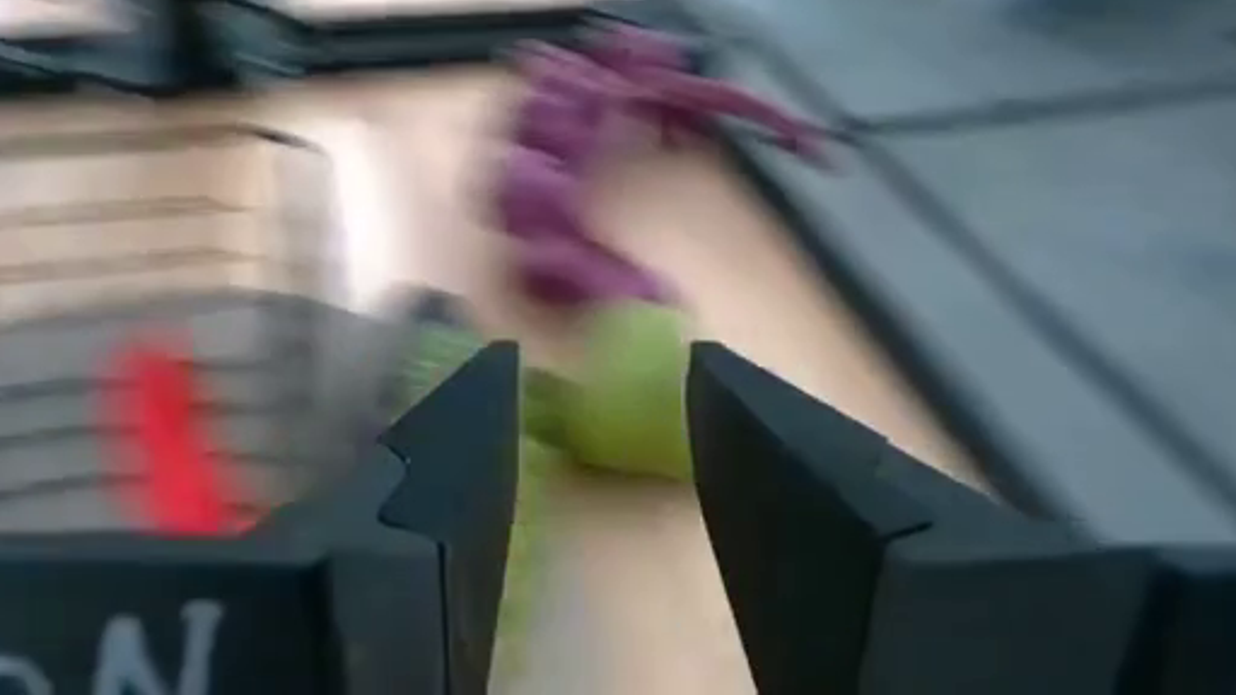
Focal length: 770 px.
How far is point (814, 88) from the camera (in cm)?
262.1
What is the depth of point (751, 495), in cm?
8.1
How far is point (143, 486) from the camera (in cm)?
34.0
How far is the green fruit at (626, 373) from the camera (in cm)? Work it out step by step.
True span ≈ 7.7 cm
Edge pixels: (626, 302), (626, 471)
Apparent span = 471 − 302 = 169 px
Distance from the camera = focal length × true span ÷ apparent span = 770 × 7.7 ÷ 169 = 35.1 cm
